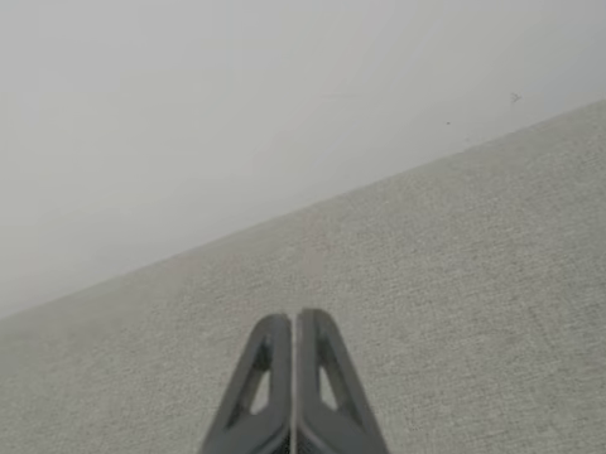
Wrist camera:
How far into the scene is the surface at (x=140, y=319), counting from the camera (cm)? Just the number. 41.5
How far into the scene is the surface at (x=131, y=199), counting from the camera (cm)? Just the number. 66.4
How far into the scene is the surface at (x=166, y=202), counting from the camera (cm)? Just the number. 66.8
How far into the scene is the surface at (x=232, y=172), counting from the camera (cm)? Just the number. 65.2
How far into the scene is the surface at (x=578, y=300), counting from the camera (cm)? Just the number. 28.1
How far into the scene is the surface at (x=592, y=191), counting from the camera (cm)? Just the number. 34.7
